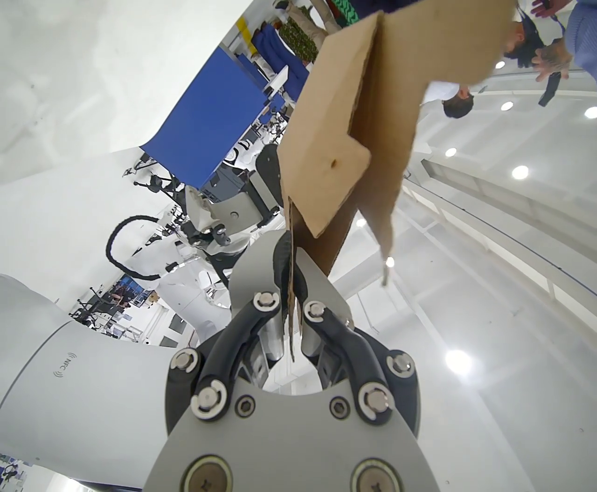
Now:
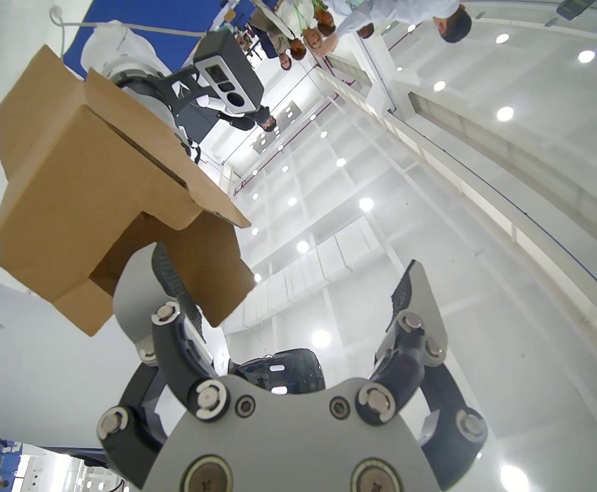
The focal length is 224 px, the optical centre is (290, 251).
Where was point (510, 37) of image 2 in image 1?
[515, 104]
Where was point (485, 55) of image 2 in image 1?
[492, 123]
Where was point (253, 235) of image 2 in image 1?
hidden
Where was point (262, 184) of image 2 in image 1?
hidden
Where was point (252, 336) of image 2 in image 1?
hidden
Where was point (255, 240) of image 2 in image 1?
hidden
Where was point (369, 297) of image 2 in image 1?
hidden
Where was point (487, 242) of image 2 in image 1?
[524, 301]
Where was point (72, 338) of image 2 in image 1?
[129, 374]
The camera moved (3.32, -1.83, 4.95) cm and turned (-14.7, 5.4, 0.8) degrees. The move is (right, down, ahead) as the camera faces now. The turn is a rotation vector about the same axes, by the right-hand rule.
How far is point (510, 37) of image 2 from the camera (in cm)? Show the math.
Same point in image 1: (515, 104)
Lens distortion: too large to triangulate
Estimated depth ≈ 355.7 cm
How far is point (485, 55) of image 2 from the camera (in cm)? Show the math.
Same point in image 1: (492, 123)
Lens distortion: too large to triangulate
Estimated depth ≈ 392.0 cm
